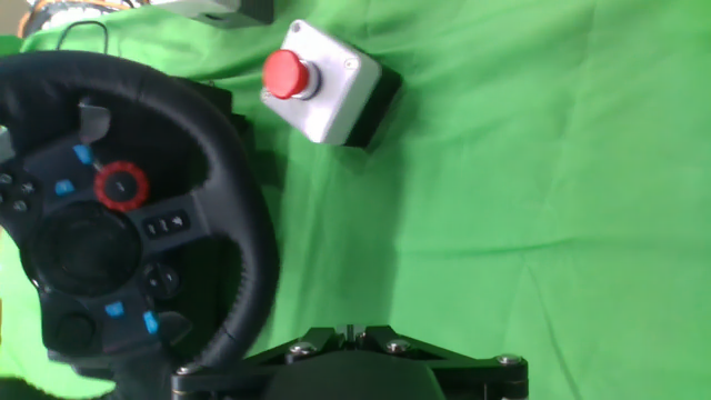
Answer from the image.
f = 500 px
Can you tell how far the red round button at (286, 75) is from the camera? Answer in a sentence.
The depth is 35.1cm.

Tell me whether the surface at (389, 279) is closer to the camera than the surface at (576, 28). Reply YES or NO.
NO.

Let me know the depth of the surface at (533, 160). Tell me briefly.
Close to 35.6cm.

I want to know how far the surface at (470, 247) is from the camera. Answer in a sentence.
The depth is 38.1cm.

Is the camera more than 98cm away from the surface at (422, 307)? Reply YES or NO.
NO.

